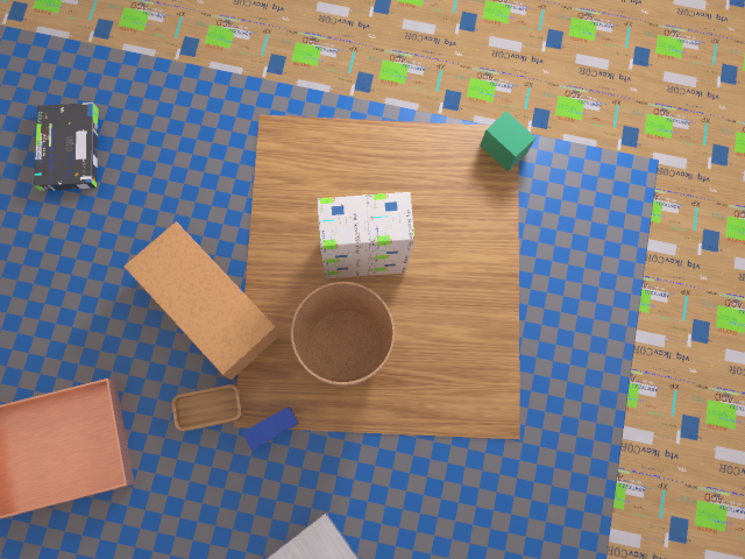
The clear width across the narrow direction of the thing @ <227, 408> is 3.8 cm.
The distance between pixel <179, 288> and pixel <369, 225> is 26.0 cm.
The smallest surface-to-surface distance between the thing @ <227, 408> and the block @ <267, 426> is 1.8 cm.
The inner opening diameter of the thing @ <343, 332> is 11.7 cm.
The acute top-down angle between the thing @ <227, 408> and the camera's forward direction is 74°.
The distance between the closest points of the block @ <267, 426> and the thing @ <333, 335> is 5.2 cm.
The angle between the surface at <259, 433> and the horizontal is 0°.
